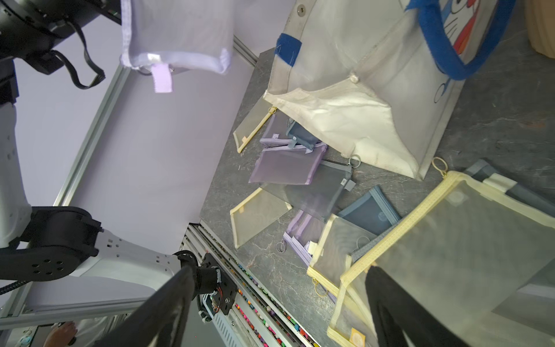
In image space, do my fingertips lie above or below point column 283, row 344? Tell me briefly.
The fingertips appear above point column 283, row 344 in the photo.
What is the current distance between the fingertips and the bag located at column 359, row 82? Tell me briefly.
About 15.6 centimeters from the bag located at column 359, row 82.
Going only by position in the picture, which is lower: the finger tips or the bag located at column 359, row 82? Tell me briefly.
The finger tips are lower in the picture.
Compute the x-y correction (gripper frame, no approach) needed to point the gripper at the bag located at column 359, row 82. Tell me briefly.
It's 6.8 centimeters right and 7.5 centimeters up.
